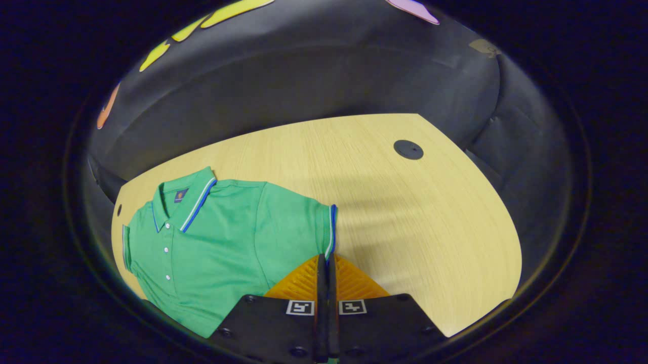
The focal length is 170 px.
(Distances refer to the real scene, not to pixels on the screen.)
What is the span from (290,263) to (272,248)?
2.6 cm

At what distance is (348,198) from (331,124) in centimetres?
19.1

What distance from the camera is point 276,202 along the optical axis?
0.612 ft

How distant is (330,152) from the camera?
9.59 inches

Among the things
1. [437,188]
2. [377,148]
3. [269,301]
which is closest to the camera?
[269,301]

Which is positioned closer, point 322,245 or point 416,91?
point 322,245

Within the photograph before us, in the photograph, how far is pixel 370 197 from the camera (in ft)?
0.61

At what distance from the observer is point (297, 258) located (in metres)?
0.15

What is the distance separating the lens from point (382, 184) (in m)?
0.20

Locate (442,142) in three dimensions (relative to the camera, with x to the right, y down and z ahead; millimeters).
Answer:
(242, -105, 260)

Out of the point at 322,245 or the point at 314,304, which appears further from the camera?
the point at 322,245

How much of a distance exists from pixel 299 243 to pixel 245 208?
82 mm

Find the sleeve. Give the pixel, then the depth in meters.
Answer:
(304,227), 0.166 meters

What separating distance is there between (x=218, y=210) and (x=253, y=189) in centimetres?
5.8

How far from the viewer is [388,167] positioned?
21.8cm

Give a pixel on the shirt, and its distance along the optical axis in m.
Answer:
(217, 242), 0.147 m

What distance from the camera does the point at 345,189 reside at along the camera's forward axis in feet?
0.65

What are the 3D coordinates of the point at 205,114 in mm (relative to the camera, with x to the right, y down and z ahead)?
(-243, -168, 230)

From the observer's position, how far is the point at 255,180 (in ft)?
0.70
